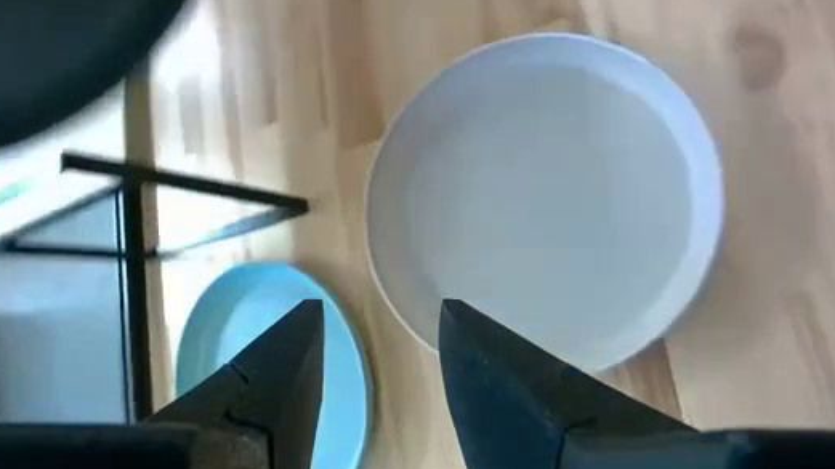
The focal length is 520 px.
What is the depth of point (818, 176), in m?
0.22
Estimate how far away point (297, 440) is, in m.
0.07
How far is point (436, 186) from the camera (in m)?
0.33
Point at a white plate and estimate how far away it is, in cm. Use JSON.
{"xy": [547, 186], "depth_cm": 28.7}
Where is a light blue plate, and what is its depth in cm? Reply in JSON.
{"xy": [258, 292], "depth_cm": 40.2}
